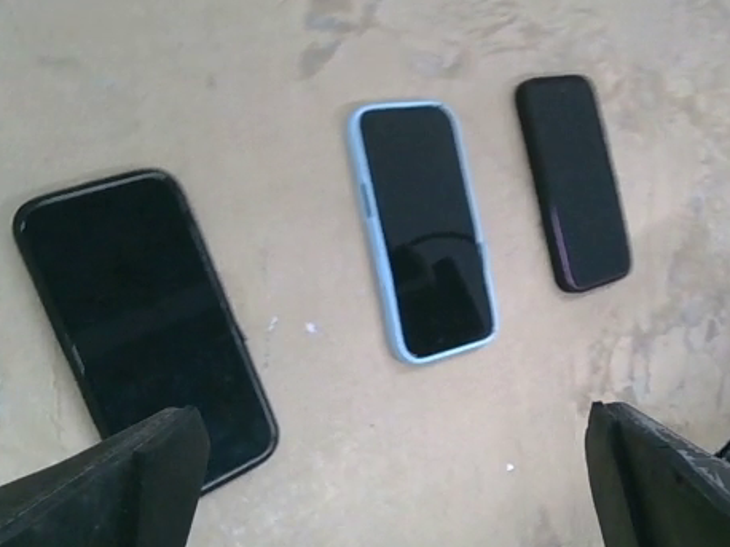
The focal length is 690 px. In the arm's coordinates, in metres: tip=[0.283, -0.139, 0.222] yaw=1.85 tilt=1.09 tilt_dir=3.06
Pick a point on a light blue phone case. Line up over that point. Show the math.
Light blue phone case: pixel (407, 356)
Spot straight below the gripper: (162, 408)
Gap right in the image ≈ 0.129 m
Gap up in the image ≈ 0.031 m
Image right, in the arm's axes = (cos(yaw), sin(yaw)) = (cos(1.85), sin(1.85)) = (-0.276, 0.961)
Image up, in the arm's axes = (-sin(yaw), cos(yaw)) = (-0.961, -0.276)
Move = gap right × image right + gap up × image up = 0.129 × (-0.276, 0.961) + 0.031 × (-0.961, -0.276) = (-0.065, 0.115) m
New position = tip + move = (0.283, -0.139) + (-0.065, 0.115) = (0.218, -0.024) m
Distance to move = √((-0.065)² + 0.115²) = 0.132 m
Lined up before moving (within 0.02 m)? 0.132 ≥ 0.02, so no
